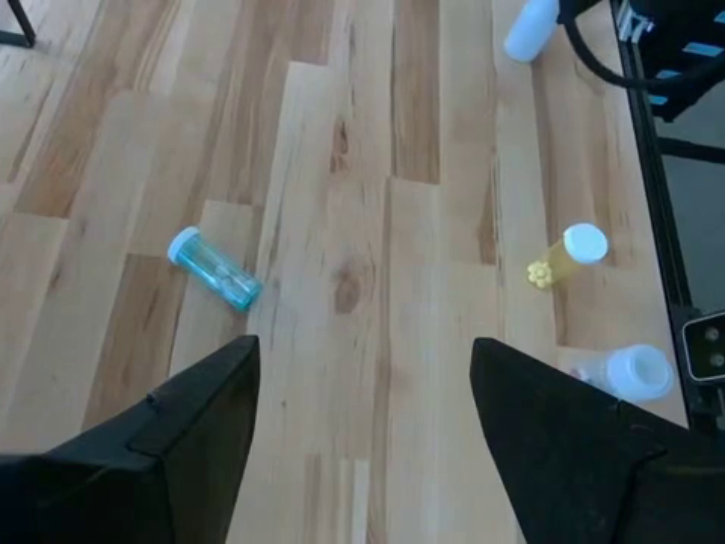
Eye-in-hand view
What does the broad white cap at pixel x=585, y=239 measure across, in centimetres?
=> Around 2.8 cm, I'd say.
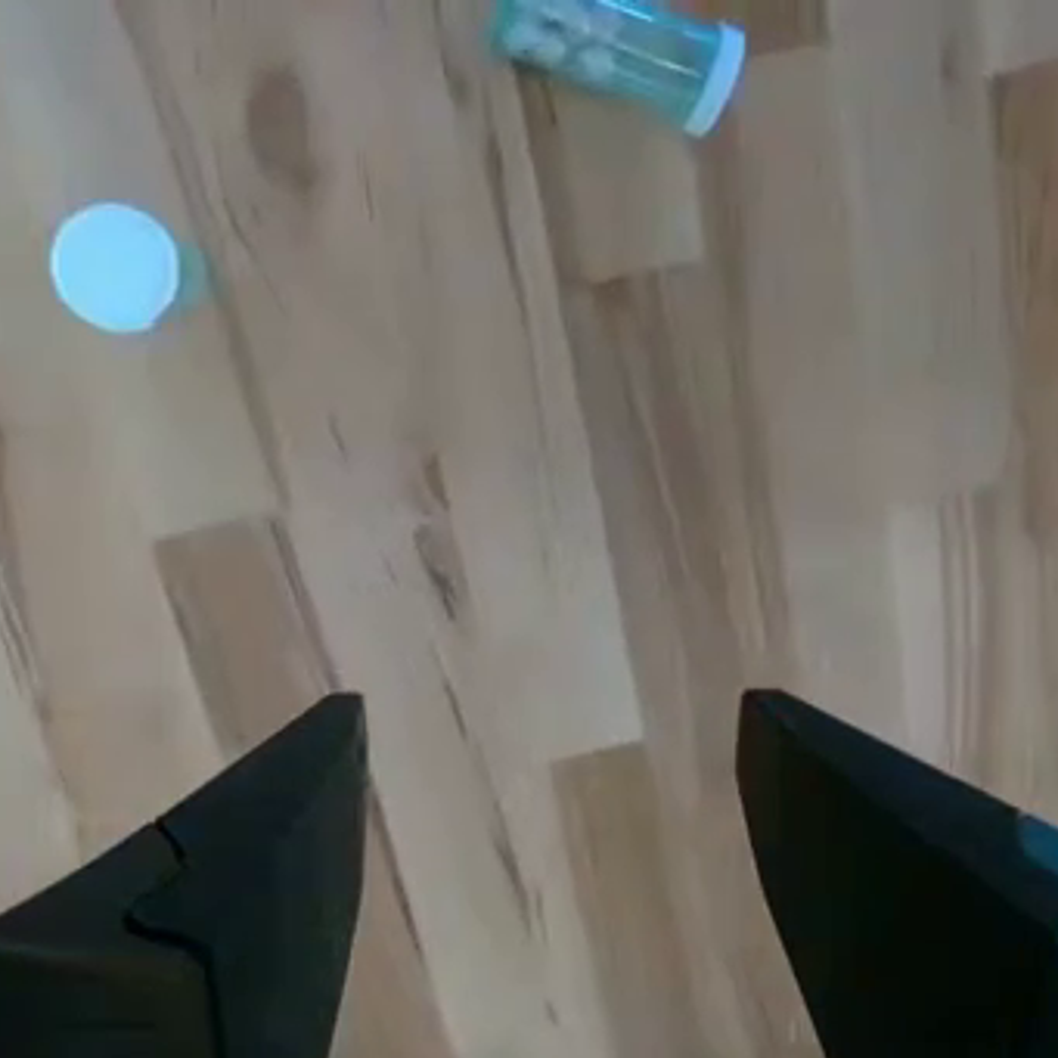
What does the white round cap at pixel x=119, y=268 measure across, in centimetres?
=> Around 2.7 cm, I'd say.
